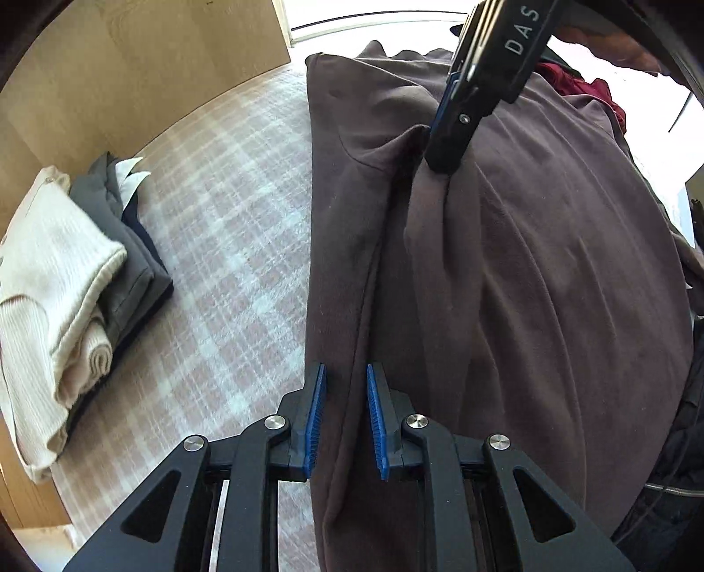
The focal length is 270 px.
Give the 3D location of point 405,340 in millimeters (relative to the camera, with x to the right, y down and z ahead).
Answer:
(25, 19, 119)

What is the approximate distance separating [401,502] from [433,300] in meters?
0.099

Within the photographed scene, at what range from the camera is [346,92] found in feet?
0.594

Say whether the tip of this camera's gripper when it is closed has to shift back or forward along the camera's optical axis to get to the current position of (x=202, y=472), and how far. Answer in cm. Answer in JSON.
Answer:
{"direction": "back", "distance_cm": 7.7}

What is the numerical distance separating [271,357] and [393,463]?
0.095 meters

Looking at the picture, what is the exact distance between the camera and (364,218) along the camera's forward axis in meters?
0.134

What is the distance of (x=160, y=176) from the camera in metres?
0.204

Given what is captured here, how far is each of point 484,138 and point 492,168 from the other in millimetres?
40

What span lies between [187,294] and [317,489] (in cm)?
14.1

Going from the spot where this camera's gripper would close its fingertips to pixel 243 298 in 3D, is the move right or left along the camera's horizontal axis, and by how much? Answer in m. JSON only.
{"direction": "left", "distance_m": 0.063}

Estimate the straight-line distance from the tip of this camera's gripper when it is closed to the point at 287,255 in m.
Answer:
0.077

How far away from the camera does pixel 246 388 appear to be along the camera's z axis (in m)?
0.136

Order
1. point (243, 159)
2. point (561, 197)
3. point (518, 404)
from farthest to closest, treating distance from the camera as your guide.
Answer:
point (243, 159), point (561, 197), point (518, 404)

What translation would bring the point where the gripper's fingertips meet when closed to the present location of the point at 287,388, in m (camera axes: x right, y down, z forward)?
(-0.032, 0.012, 0.004)

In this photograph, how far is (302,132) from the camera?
198 millimetres

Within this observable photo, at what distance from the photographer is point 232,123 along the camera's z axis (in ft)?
0.718

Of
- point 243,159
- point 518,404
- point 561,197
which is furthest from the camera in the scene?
point 243,159

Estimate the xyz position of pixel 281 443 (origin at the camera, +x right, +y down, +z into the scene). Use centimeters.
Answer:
(-2.0, 4.3, 7.1)

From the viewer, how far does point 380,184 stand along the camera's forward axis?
139 mm

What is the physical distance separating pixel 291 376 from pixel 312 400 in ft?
0.161

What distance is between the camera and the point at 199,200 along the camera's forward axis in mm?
184

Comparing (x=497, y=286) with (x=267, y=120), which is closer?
(x=497, y=286)

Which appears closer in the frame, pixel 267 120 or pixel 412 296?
pixel 412 296

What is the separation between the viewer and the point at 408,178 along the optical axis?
0.140 meters

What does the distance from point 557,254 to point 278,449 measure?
0.186 meters

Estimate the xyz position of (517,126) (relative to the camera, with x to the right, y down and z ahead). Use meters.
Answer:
(0.158, -0.161, 0.178)

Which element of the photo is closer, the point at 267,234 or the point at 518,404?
the point at 518,404
